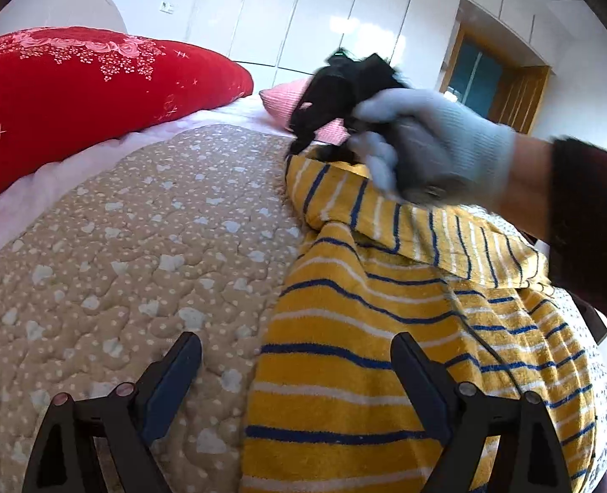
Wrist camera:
Between the spot at (307, 470) and the spot at (436, 264), the lens is nearest to the spot at (307, 470).
Along the optical axis, the spot at (468, 192) is offset behind the spot at (200, 380) by forty-five millimetres.
From where the picture was taken, the spot at (237, 438) is about eighty-one millimetres away.
The camera depth at the spot at (173, 237) is one hundred seventy-two millimetres.
The estimated depth of the spot at (327, 197) from the camera is two hundred twenty-two millimetres.
Taking depth into account, the spot at (436, 264) and the spot at (468, 192) are eighty-six millimetres apart.
Between the spot at (237, 438) and the spot at (200, 380), the distance is thirty-two millimetres.
